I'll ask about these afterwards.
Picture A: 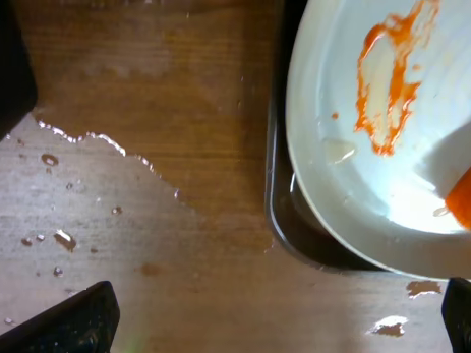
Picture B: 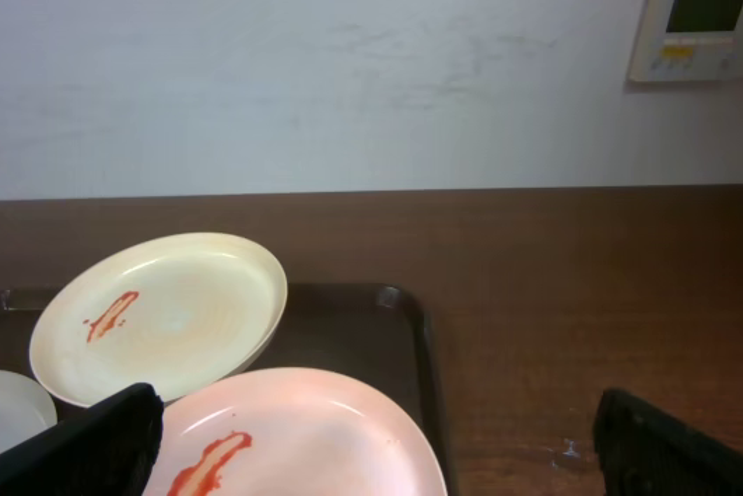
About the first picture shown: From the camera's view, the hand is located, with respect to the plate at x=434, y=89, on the left.
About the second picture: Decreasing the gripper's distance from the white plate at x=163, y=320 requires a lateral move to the left.
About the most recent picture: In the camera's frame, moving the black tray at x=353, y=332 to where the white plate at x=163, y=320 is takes 6 inches left, 0 inches up and 0 inches back.
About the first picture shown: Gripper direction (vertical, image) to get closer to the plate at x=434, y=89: up.
